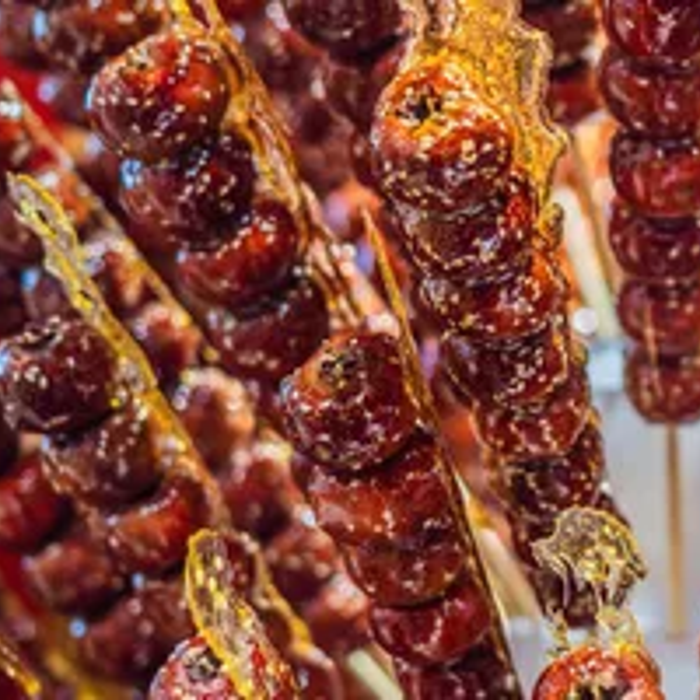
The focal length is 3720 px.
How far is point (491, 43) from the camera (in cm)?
73.9
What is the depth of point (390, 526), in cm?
78.4
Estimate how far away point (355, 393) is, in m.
0.77
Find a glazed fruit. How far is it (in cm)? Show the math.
Pixel: (162, 96)
Edges: (96, 124), (232, 68)
Apparent size = sqrt((232 - 96)**2 + (124 - 68)**2) = 147 px
True size ~ 3.1 cm
Depth = focal length * true size / apparent size = 3720 * 3.1 / 147 = 78.4 cm
